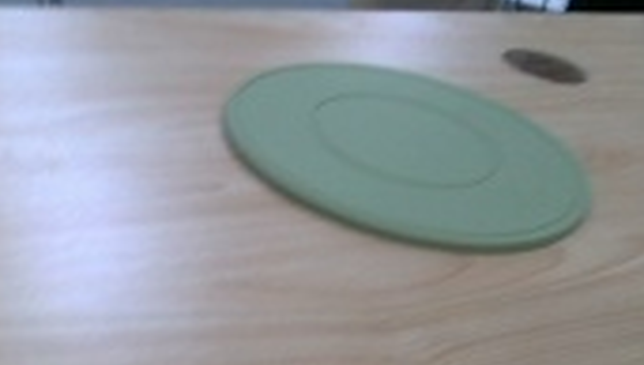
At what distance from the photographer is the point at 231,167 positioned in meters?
0.33

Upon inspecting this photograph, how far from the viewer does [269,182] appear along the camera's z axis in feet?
1.06

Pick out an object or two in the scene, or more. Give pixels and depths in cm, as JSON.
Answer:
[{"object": "mat", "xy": [404, 156], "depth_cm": 36.1}]

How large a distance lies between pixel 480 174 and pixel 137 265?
0.16 metres

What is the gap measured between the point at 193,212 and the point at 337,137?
91mm

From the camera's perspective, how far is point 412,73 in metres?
0.45

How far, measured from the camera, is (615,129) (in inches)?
17.77

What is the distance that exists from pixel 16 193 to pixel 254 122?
11.4 centimetres

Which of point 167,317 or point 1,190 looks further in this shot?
point 1,190

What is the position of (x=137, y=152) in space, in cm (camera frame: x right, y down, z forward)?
(-7.4, -1.2, 32.3)

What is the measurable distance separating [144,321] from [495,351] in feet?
0.37

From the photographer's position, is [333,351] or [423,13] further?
[423,13]

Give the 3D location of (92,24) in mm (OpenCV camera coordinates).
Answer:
(-121, -83, 428)

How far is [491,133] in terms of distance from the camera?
402 millimetres

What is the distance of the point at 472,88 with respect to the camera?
461 mm

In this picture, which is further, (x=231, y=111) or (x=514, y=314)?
(x=231, y=111)

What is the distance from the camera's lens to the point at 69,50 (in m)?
0.39

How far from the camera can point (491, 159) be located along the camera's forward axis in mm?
378
